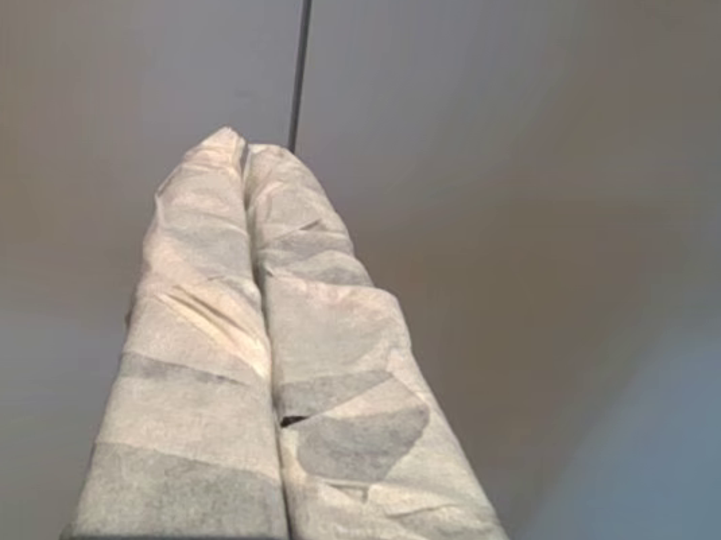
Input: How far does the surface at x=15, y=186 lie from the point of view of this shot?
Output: 0.536 m
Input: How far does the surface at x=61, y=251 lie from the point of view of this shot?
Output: 0.584 m
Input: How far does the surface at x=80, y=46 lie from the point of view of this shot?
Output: 0.470 m
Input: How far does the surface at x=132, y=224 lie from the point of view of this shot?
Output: 0.573 m
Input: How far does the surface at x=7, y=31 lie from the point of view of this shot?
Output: 0.455 m
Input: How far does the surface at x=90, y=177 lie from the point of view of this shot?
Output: 0.539 m
